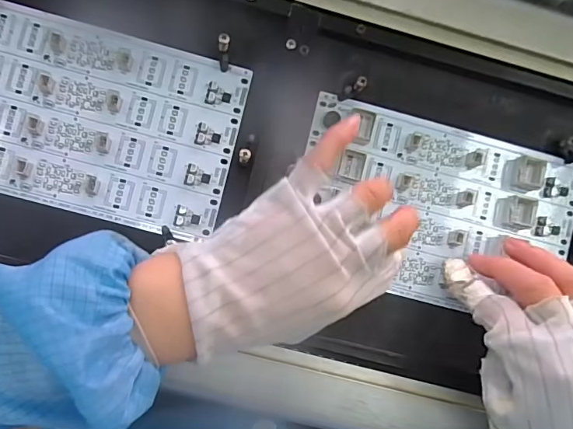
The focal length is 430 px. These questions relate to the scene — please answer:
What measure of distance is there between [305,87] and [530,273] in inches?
7.54

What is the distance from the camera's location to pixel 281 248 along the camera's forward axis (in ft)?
0.756

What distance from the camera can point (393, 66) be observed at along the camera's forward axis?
13.58 inches

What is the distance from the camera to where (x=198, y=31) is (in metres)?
0.317

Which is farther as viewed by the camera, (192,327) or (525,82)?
(525,82)

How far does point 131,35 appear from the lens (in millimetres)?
310

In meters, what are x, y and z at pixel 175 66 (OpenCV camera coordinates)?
(-0.082, -0.103, 0.313)

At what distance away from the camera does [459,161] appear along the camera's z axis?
0.350 metres

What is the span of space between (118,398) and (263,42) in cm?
25.7

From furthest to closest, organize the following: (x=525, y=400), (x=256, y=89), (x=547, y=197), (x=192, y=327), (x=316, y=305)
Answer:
(x=547, y=197)
(x=256, y=89)
(x=525, y=400)
(x=316, y=305)
(x=192, y=327)

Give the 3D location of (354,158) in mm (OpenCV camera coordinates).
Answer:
(45, -38, 332)

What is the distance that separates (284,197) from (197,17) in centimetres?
16.2

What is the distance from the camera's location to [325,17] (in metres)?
0.334

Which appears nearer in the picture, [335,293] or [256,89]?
[335,293]

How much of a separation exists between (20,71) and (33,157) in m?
0.061

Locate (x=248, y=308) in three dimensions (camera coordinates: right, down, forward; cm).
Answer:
(-2.1, 5.0, 22.1)

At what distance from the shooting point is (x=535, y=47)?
0.367 m

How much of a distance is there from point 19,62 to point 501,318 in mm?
356

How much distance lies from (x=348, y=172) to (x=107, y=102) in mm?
177

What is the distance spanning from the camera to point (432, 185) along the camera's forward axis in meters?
0.344

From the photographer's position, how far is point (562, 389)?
0.252 metres

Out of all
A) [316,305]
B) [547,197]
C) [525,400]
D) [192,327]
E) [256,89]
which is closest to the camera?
[192,327]

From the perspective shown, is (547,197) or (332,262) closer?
(332,262)
